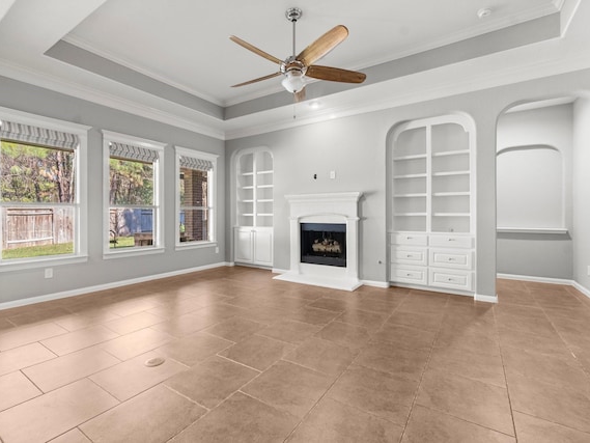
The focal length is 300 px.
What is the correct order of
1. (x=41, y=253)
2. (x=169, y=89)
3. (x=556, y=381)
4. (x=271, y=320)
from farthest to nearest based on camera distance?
(x=169, y=89) > (x=41, y=253) > (x=271, y=320) > (x=556, y=381)

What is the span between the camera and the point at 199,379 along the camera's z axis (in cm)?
217

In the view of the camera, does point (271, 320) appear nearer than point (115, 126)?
Yes

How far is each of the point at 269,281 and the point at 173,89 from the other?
359 centimetres

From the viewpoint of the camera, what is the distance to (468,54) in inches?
144

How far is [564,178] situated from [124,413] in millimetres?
6542

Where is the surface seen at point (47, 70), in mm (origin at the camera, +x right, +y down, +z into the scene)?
(-3148, -1923, 3846)

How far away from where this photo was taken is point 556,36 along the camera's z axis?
322 centimetres

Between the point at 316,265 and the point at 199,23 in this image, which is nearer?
the point at 199,23

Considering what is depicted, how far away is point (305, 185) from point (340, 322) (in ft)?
9.93

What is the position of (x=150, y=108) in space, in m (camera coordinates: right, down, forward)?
(-2.46, -1.93, 5.18)

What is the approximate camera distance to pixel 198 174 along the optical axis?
21.2ft

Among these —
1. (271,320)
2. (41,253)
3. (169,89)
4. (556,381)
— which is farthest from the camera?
(169,89)

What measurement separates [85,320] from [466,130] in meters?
5.47

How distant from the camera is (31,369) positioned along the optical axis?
2284 mm

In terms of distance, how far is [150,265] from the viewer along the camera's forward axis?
17.6 ft

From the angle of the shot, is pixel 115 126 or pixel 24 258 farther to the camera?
pixel 115 126

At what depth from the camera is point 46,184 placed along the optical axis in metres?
4.17

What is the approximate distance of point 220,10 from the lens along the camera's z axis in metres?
3.24

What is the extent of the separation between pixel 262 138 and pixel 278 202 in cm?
138

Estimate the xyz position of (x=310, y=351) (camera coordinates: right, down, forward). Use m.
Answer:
(0.13, 1.12, 2.63)

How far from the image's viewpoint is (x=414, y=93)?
4.56 meters

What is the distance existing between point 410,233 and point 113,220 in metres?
4.77
